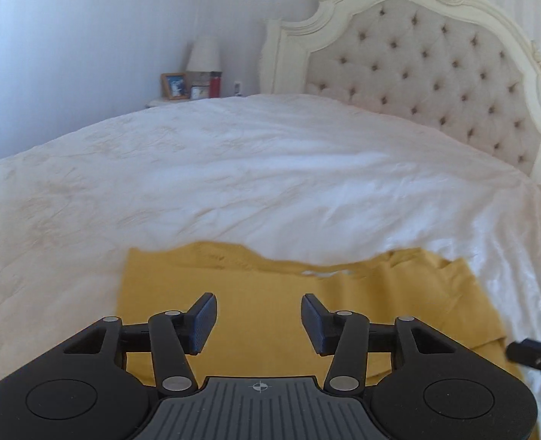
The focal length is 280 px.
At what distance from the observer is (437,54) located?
1.01m

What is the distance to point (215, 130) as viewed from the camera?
0.65 meters

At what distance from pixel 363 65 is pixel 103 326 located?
148.7 cm

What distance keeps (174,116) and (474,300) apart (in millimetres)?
749

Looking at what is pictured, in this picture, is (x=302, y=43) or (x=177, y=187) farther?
(x=302, y=43)

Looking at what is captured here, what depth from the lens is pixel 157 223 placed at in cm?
33.2

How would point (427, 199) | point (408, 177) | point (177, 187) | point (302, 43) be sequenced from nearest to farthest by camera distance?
point (177, 187) → point (427, 199) → point (408, 177) → point (302, 43)

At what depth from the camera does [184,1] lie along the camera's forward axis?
52.96 inches

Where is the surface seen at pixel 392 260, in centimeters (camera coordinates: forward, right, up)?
(34.1, 15.9, -5.0)

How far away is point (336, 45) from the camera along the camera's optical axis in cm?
122.4

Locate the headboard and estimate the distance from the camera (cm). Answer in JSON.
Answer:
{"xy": [434, 69], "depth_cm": 105.8}

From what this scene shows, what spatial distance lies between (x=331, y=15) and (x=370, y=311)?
149.1 centimetres

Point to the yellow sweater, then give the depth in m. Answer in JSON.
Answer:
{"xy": [263, 297], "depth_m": 0.254}

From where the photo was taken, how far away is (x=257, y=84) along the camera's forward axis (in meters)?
1.58

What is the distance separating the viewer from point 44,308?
0.19m

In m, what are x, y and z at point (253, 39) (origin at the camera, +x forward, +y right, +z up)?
(1.451, -0.088, 1.088)

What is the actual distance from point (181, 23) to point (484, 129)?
1.84 metres

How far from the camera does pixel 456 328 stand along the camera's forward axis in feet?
0.80

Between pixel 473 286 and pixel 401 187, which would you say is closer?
pixel 473 286
